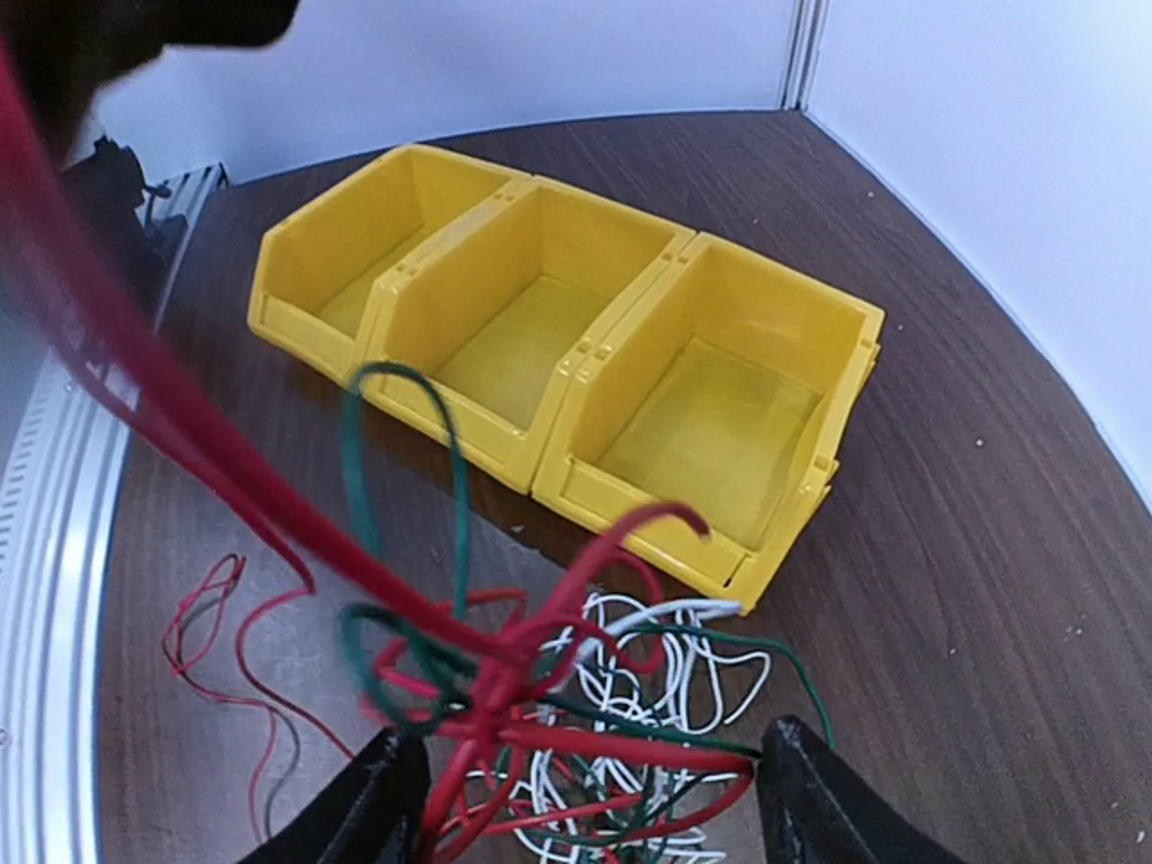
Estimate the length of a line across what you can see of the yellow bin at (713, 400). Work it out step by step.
Actual size ≈ 12.2 cm
Edge pixels: (587, 360), (834, 470)
Size in pixels = √((834 − 587)² + (470 − 360)²) = 270 px
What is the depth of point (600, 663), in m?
0.27
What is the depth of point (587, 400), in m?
0.28
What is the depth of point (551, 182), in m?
0.38
